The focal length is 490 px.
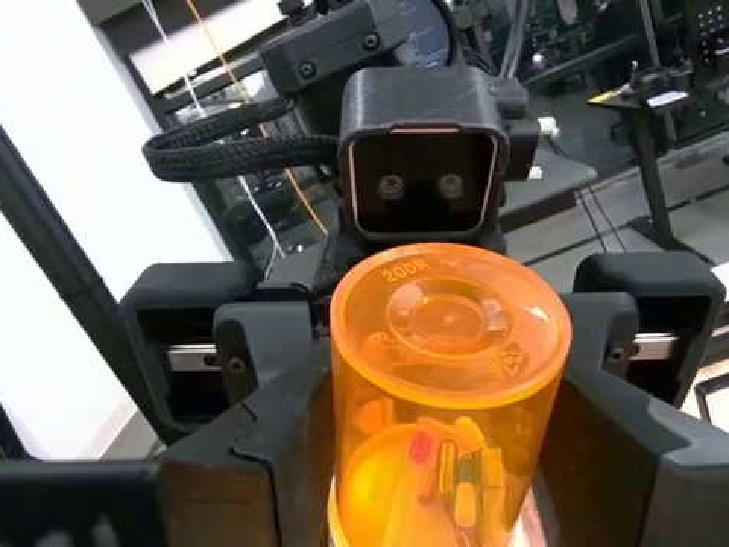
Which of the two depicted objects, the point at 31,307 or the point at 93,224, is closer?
the point at 31,307

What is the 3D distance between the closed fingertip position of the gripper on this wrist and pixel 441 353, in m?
0.029

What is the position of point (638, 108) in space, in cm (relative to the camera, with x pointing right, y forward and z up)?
(116.0, 200.7, 69.7)

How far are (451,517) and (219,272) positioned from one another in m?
0.106

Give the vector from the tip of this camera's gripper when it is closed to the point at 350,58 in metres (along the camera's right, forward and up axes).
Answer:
(-0.021, 0.061, 0.093)

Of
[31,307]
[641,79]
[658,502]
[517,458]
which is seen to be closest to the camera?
[658,502]

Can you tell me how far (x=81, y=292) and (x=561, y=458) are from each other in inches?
21.68

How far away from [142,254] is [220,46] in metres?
1.415

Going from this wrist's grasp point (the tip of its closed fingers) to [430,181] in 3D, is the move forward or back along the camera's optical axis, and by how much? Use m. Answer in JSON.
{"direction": "forward", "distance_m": 0.033}

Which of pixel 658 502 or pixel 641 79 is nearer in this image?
pixel 658 502

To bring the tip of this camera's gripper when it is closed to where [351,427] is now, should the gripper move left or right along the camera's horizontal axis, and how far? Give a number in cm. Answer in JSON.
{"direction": "left", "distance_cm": 1.9}

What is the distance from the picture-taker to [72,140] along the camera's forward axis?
9.659 feet

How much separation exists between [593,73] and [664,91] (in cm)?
144.8

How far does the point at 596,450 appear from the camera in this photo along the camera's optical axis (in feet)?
0.232

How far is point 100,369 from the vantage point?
9.330 feet

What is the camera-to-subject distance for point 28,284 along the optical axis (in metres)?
2.534

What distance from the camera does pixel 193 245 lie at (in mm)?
3488

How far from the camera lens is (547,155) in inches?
40.51

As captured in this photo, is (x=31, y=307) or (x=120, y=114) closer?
(x=31, y=307)

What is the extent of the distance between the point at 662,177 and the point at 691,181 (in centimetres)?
23.5

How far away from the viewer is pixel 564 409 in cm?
8.0

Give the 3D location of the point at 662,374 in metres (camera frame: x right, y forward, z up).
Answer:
(0.089, 0.141, -0.030)

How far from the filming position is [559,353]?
0.078 m

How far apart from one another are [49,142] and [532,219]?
9.632 feet

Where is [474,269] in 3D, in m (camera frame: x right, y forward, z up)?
(0.021, 0.093, 0.001)

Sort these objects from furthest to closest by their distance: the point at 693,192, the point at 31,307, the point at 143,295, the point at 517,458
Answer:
the point at 693,192
the point at 31,307
the point at 143,295
the point at 517,458

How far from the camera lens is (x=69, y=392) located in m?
2.655
